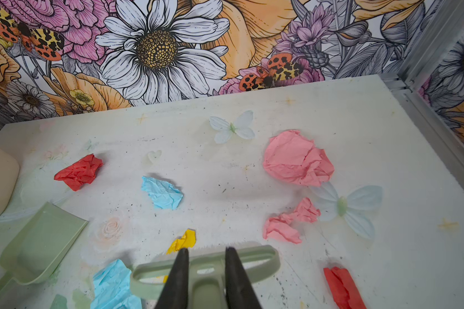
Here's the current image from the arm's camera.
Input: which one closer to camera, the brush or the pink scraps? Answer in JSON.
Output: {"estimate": "brush"}
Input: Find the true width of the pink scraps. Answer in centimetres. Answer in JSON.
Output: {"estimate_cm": 7.6}
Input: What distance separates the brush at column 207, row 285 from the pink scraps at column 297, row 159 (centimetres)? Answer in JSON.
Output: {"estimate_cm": 29.0}
